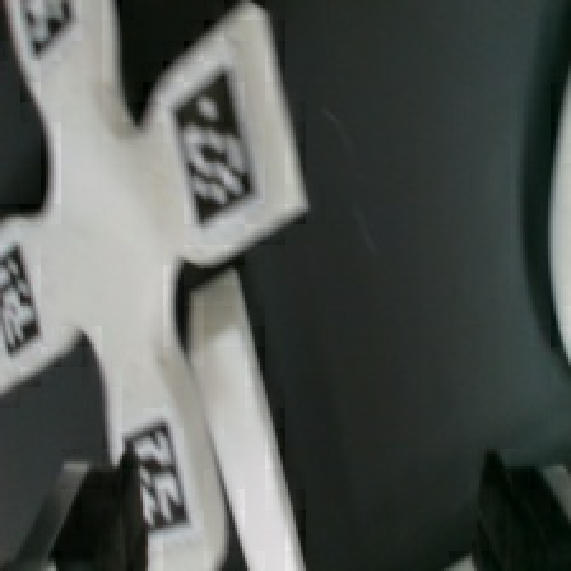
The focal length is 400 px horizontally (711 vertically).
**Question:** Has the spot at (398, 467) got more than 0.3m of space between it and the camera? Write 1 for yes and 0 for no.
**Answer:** 0

